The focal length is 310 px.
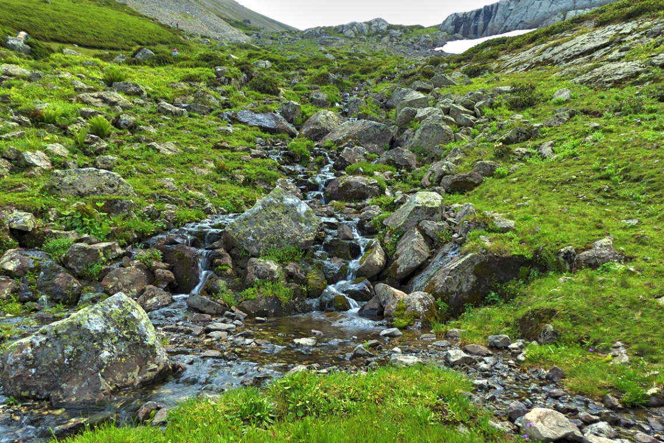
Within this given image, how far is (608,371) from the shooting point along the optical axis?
262 inches

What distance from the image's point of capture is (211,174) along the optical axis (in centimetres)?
2097

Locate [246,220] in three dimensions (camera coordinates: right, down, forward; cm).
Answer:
(-402, -3, 1474)

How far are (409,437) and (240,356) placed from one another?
5205 millimetres

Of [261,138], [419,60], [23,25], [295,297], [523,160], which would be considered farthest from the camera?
[419,60]

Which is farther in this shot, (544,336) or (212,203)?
(212,203)

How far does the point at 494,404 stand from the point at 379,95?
40.1 metres

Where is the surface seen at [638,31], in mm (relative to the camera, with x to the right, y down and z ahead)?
(28768, -17812, 29328)

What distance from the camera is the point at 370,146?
27.8 metres

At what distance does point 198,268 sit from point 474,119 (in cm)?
2491

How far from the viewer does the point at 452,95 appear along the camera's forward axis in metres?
32.2

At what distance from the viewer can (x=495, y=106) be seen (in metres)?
28.2

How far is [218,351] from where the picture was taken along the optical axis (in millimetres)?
8516

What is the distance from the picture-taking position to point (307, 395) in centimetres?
561

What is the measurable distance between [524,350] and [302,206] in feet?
36.2

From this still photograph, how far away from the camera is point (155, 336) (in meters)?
7.44

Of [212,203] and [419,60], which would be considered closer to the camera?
[212,203]

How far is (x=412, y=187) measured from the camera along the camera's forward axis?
21.8 meters

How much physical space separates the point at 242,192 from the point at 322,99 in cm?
2415

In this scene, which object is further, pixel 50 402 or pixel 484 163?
pixel 484 163

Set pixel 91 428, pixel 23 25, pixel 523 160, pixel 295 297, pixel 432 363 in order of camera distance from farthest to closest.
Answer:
pixel 23 25 → pixel 523 160 → pixel 295 297 → pixel 432 363 → pixel 91 428

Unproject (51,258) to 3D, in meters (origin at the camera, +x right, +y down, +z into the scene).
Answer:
(-10.39, 1.38, 11.59)

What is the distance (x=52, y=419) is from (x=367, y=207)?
1585cm
